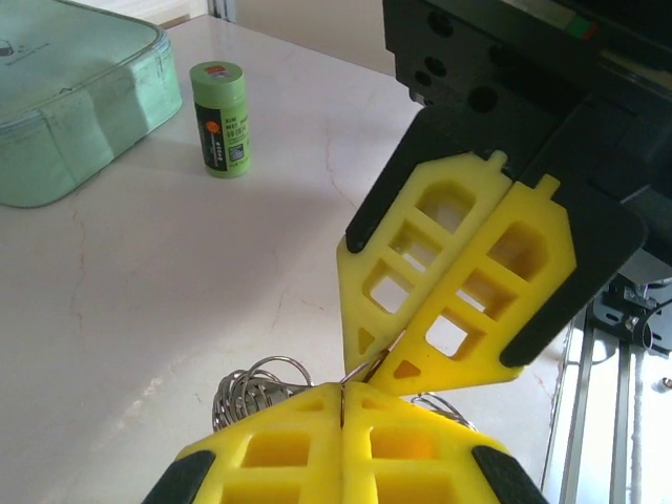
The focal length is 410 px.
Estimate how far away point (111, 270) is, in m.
0.352
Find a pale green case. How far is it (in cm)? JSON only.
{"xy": [89, 79], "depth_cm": 39.4}
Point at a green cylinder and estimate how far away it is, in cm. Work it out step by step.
Position in the image: (217, 81)
Endpoints: (215, 61), (232, 177)
Apparent size = √((232 − 215)² + (177 − 61)²) = 117 px
True size ≈ 11.4 cm
Distance = focal length × true size ÷ apparent size = 410 × 11.4 ÷ 117 = 39.9 cm
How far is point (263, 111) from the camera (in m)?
0.547
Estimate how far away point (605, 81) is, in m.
0.077
